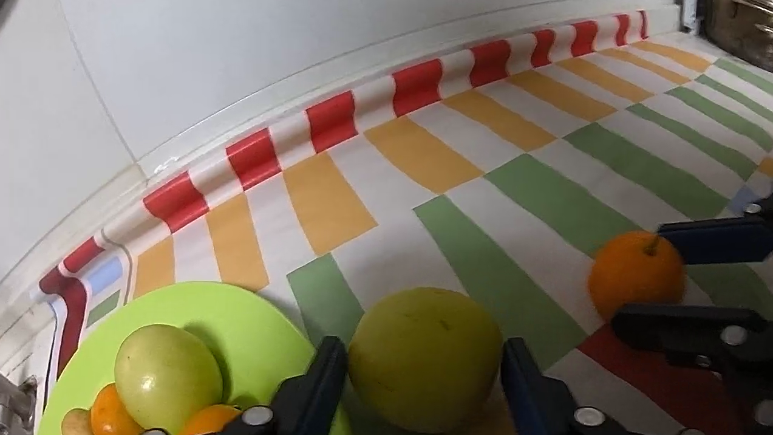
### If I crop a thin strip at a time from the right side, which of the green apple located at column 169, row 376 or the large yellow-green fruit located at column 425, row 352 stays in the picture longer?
The green apple

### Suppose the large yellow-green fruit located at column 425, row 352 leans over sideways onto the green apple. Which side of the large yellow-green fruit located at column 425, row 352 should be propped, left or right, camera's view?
Left

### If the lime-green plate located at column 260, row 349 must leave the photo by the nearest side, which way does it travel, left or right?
Left

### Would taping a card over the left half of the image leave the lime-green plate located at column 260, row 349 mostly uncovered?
No

